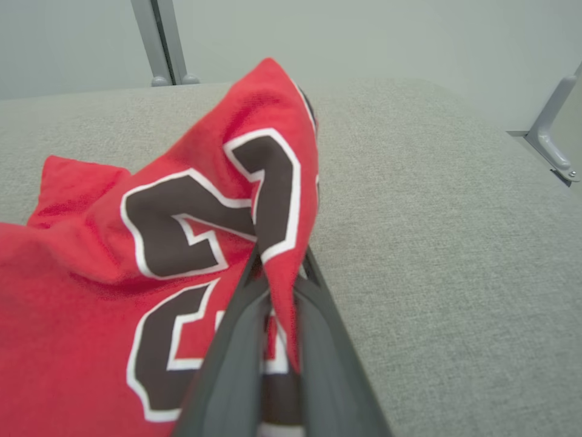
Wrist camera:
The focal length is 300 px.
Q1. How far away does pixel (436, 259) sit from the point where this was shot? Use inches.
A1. 7.4 inches from the camera.

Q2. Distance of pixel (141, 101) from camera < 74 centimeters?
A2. Yes.

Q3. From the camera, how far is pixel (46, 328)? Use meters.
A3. 0.114 meters, roughly.

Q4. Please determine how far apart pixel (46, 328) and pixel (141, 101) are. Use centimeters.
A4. It comes to 27.2 centimeters.

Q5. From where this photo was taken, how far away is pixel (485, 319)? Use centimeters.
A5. Close to 16.6 centimeters.

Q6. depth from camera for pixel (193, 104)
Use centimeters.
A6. That's 31.2 centimeters.

